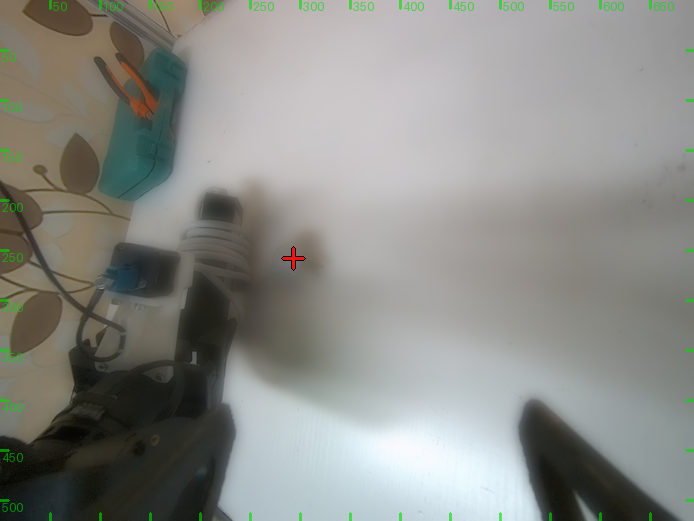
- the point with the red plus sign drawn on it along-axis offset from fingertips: 18.2cm
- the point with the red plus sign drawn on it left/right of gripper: left
